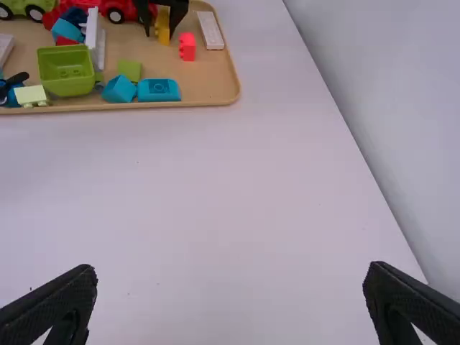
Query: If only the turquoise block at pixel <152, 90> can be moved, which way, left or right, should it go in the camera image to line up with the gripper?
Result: right
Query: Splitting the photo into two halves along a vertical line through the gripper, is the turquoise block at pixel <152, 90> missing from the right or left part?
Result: right
